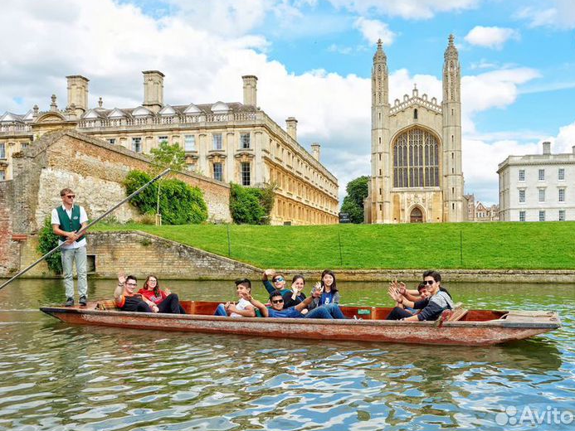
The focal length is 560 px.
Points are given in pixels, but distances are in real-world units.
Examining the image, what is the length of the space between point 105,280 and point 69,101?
35.0 metres

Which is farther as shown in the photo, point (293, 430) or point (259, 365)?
point (259, 365)

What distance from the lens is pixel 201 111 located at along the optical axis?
47.5 m

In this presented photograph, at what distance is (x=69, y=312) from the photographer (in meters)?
10.5

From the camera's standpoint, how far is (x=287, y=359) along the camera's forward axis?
7861 mm

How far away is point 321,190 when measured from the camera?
72322 mm

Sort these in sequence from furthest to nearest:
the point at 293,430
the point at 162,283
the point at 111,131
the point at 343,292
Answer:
the point at 111,131 > the point at 162,283 > the point at 343,292 > the point at 293,430

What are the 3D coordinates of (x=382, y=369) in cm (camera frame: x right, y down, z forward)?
(121, 198, 725)

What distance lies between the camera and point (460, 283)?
1937 centimetres

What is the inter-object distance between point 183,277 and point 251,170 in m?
24.6

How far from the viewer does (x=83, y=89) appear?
5213cm

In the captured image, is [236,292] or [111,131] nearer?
[236,292]

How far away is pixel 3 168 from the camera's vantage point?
49.5 metres

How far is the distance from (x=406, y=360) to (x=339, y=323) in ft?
4.92

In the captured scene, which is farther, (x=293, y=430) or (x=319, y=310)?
(x=319, y=310)

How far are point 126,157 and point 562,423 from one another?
89.4 feet

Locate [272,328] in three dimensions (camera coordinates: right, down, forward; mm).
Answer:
(-247, 1870, 9312)

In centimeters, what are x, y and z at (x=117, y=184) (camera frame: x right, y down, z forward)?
(-861, -158, 2846)

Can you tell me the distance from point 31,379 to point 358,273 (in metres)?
14.7

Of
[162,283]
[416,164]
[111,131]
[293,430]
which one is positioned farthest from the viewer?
[416,164]

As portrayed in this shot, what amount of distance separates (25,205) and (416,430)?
857 inches

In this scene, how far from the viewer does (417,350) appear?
8347 mm

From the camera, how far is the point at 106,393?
618 centimetres
